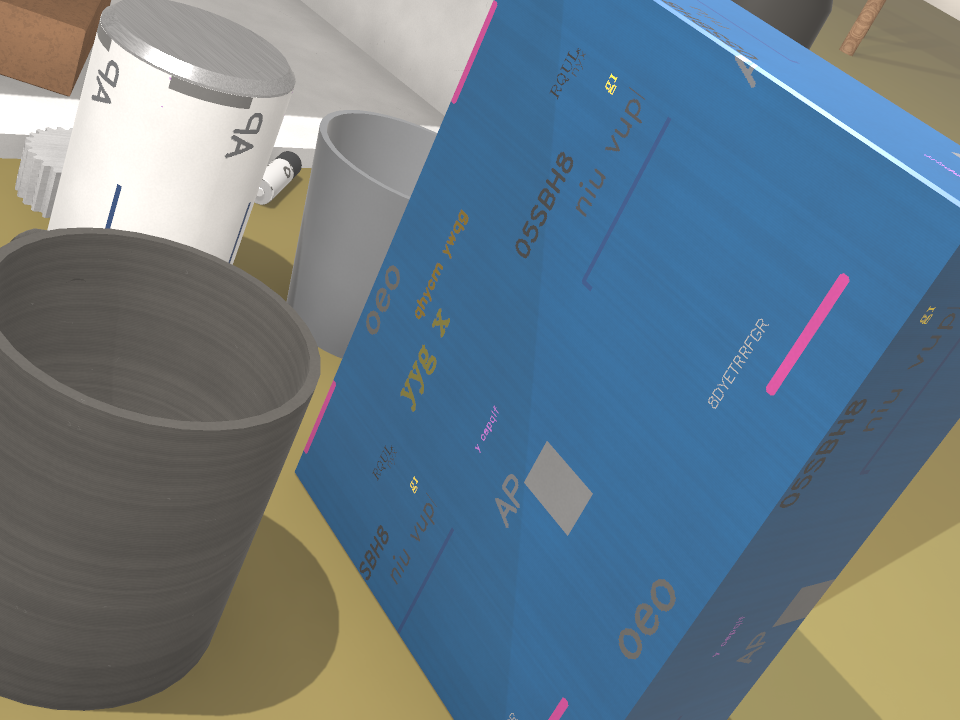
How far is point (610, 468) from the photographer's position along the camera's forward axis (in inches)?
11.47

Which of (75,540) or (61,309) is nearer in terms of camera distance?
(75,540)

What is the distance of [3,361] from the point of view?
245 millimetres

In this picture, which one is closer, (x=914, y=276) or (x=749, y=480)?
(x=914, y=276)

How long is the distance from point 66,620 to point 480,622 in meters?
0.118

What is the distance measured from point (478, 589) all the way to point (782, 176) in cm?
15.2

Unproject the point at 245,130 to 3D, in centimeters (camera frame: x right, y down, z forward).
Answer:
(-8.7, -8.5, 41.2)

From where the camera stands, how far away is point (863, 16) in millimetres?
2049

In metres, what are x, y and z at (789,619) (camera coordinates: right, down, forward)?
(0.086, 0.072, 0.311)

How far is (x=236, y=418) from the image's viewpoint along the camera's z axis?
328 mm

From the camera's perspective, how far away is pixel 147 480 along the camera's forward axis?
0.832 feet

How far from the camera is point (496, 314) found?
324 millimetres

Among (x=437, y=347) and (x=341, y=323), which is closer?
(x=437, y=347)

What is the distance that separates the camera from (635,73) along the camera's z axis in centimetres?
28.3

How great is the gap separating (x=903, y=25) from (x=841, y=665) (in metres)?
3.063

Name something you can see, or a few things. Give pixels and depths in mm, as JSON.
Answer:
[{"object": "battery", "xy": [278, 176], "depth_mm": 583}, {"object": "mug", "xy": [126, 486], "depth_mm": 253}]

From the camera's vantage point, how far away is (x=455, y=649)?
1.116 ft

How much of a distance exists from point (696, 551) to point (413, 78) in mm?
588
